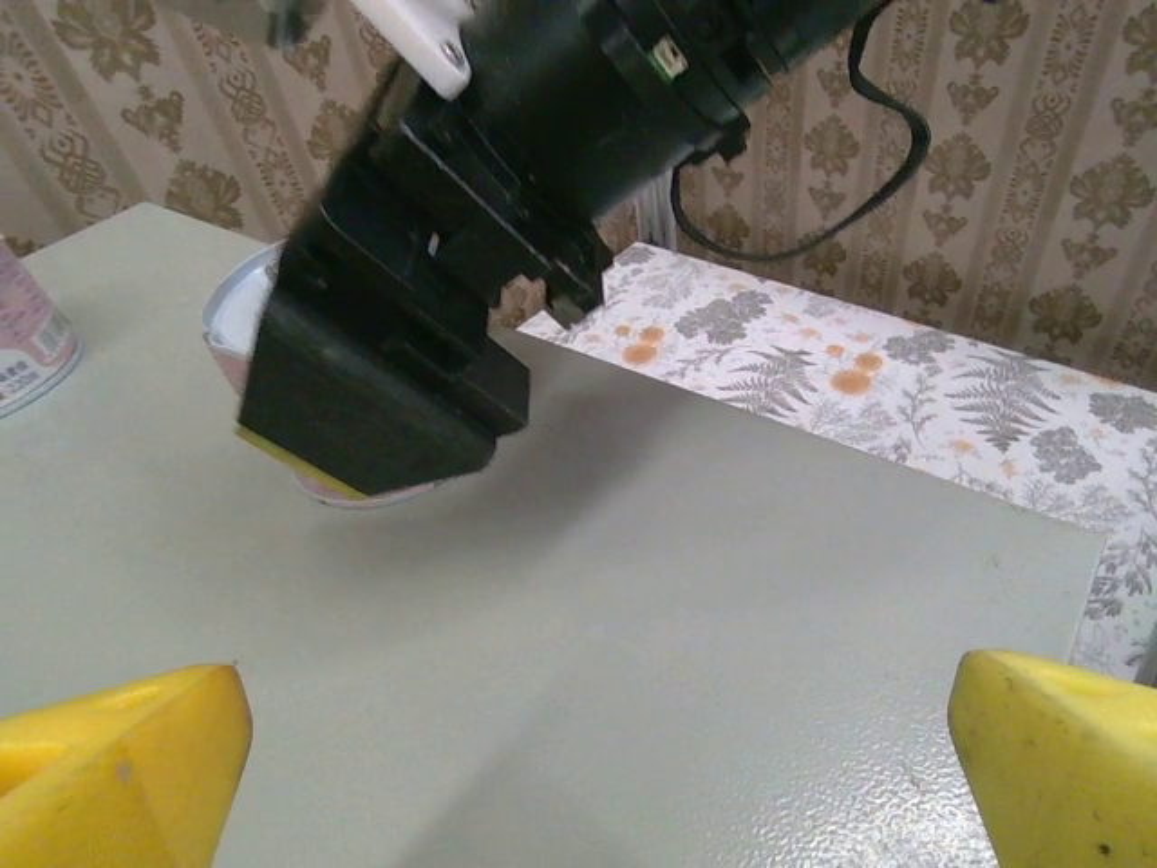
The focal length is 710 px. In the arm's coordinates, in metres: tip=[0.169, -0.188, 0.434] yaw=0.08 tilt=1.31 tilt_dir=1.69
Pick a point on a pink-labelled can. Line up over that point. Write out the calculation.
Pink-labelled can: at (38, 339)
Going straight down, the gripper lands: below the image
Offset right in the image ≈ -0.244 m
Offset up in the image ≈ 0.203 m
Image right, in the arm's axes = (cos(yaw), sin(yaw)) = (cos(0.08), sin(0.08)) = (0.997, 0.080)
Image up, in the arm's axes = (-sin(yaw), cos(yaw)) = (-0.080, 0.997)
Move = offset right × image right + offset up × image up = -0.244 × (0.997, 0.080) + 0.203 × (-0.080, 0.997) = (-0.260, 0.183) m
Goal = tip + move = (0.169, -0.188) + (-0.260, 0.183) = (-0.091, -0.005) m
Length of the move = √((-0.260)² + 0.183²) = 0.318 m
Already lined up (within 0.02 m)? 0.318 ≥ 0.02, so no
